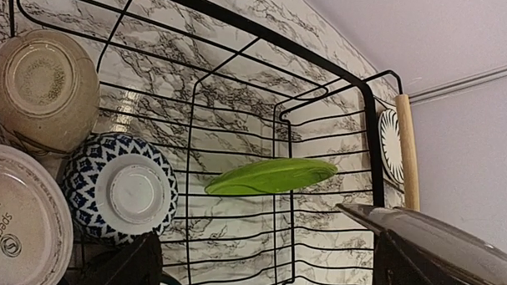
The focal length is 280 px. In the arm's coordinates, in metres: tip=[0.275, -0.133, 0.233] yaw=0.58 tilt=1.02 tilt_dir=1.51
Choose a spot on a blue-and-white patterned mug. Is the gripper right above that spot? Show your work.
Blue-and-white patterned mug: at (119, 185)
Going straight down, the gripper lands at: (136, 215)
Error right in the image ≈ -0.015 m
Error up in the image ≈ 0.023 m
Image right, in the arm's axes = (cos(yaw), sin(yaw)) = (cos(0.58), sin(0.58)) = (0.836, 0.548)
Image up, in the arm's axes = (-sin(yaw), cos(yaw)) = (-0.548, 0.836)
Move = error right · image right + error up · image up = -0.015 · (0.836, 0.548) + 0.023 · (-0.548, 0.836) = (-0.025, 0.011) m
Target = tip + move = (0.275, -0.133) + (-0.025, 0.011) = (0.250, -0.122) m
Length of the move = √((-0.025)² + 0.011²) = 0.027 m
Lined up (within 0.02 m)? 0.027 ≥ 0.02, so no
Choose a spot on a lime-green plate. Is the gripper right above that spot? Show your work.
Lime-green plate: at (273, 176)
Going straight down, the gripper lands at: (136, 215)
Error right in the image ≈ 0.125 m
Error up in the image ≈ 0.038 m
Image right, in the arm's axes = (cos(yaw), sin(yaw)) = (cos(0.58), sin(0.58)) = (0.836, 0.548)
Image up, in the arm's axes = (-sin(yaw), cos(yaw)) = (-0.548, 0.836)
Move = error right · image right + error up · image up = 0.125 · (0.836, 0.548) + 0.038 · (-0.548, 0.836) = (0.084, 0.100) m
Target = tip + move = (0.275, -0.133) + (0.084, 0.100) = (0.359, -0.033) m
Length of the move = √(0.084² + 0.100²) = 0.131 m
Lined up (within 0.02 m)? 0.131 ≥ 0.02, so no
